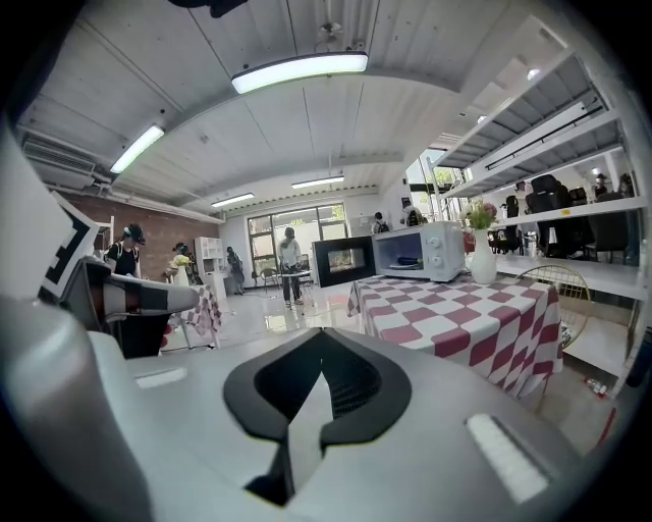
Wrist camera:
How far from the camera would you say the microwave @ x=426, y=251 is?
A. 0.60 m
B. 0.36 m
A. 0.60 m
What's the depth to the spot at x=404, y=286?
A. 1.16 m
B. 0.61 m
B. 0.61 m
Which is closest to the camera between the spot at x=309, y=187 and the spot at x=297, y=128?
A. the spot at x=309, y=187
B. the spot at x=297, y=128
B. the spot at x=297, y=128
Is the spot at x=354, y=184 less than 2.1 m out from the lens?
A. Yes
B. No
B. No
